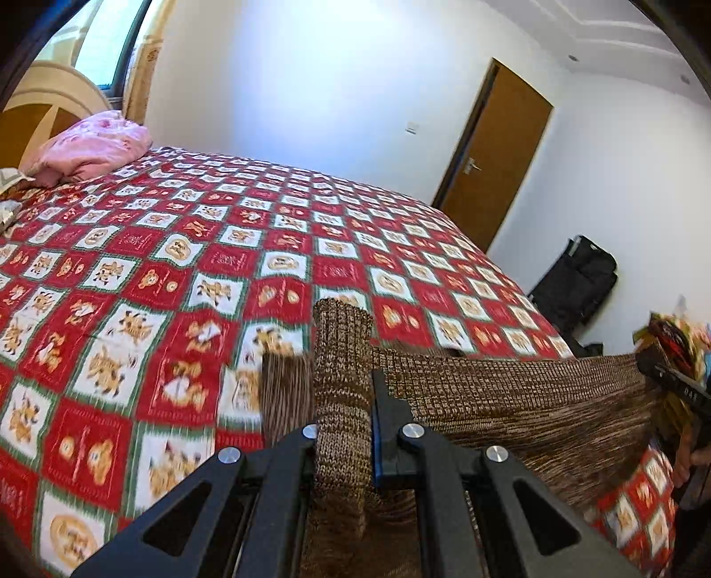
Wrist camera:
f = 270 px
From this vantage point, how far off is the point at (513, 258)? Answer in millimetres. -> 2253
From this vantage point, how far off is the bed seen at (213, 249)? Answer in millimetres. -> 421
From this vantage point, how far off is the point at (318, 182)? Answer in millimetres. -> 1004
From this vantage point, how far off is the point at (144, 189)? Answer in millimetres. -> 570
